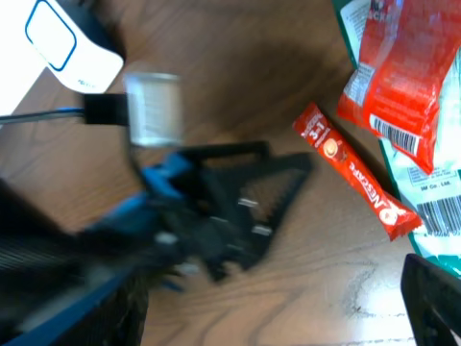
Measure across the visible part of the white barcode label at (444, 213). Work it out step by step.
True span ≈ 2.9 cm
Edges: (442, 199), (449, 234)
Apparent span = sqrt((449 - 442)^2 + (234 - 199)^2) = 36 px
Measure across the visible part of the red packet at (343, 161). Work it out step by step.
True span ≈ 15.2 cm
Edges: (301, 115), (408, 232)
Apparent span = sqrt((408 - 301)^2 + (232 - 115)^2) = 159 px
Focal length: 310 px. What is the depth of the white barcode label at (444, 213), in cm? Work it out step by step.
Depth = focal length * true span / apparent span = 310 * 2.9 / 36 = 25.0 cm
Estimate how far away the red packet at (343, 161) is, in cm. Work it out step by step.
Depth = focal length * true span / apparent span = 310 * 15.2 / 159 = 29.6 cm
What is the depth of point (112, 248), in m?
0.183
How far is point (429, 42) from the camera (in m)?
0.196
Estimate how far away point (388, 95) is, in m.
0.225
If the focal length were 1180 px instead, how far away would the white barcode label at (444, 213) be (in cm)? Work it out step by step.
Depth = focal length * true span / apparent span = 1180 * 2.9 / 36 = 95.1 cm
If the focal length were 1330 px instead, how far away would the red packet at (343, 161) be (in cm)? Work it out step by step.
Depth = focal length * true span / apparent span = 1330 * 15.2 / 159 = 127.1 cm
